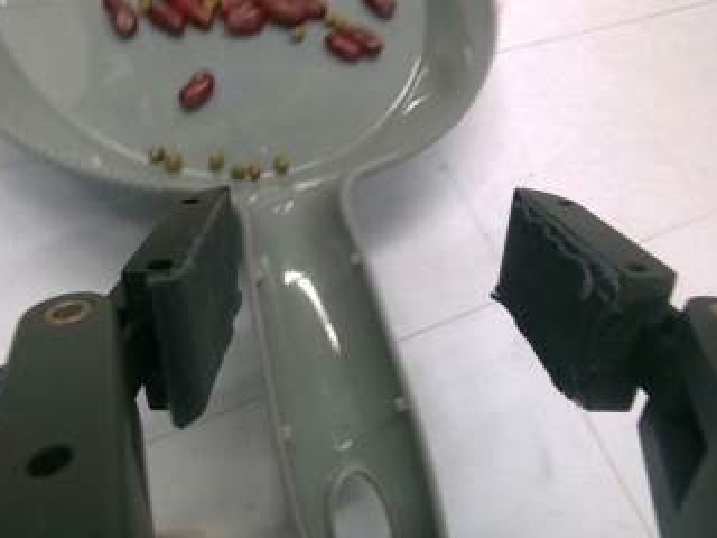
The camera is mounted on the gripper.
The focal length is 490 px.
Operator: Determine whether pixel (72, 182) is located at a distance greater than 10 inches from the camera.
[a] Yes [b] No
Robot: [b]
Operator: What's the depth of pixel (343, 364) in this frame?
[a] 4 inches [b] 11 inches [c] 16 inches [d] 7 inches
Robot: [a]
Operator: Give me the depth of pixel (312, 34).
[a] 5 inches [b] 11 inches [c] 7 inches
Robot: [c]
Operator: camera to pixel (597, 104) distance pls
[a] 3 inches [b] 5 inches [c] 12 inches [d] 8 inches
Robot: [d]
Operator: distance camera pixel (700, 162)
[a] 16 inches [b] 8 inches [c] 33 inches
Robot: [b]
Operator: Say the depth of pixel (608, 81).
[a] 2 inches [b] 5 inches [c] 8 inches [d] 3 inches
Robot: [c]
Operator: I'm checking: pixel (287, 77) further than 4.5 inches from the camera?
[a] Yes [b] No
Robot: [a]
